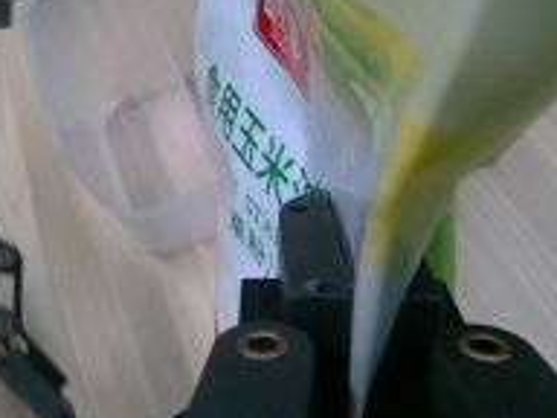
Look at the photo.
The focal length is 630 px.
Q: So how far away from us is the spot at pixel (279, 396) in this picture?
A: 6.3 centimeters
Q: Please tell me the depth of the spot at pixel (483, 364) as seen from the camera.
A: 6.8 centimeters
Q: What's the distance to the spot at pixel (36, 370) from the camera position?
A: 21.0 centimeters
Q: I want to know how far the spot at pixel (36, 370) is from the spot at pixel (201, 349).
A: 10.8 centimeters
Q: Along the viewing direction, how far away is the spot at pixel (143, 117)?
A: 40.3 centimeters
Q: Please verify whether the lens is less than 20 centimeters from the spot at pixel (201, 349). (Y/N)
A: N
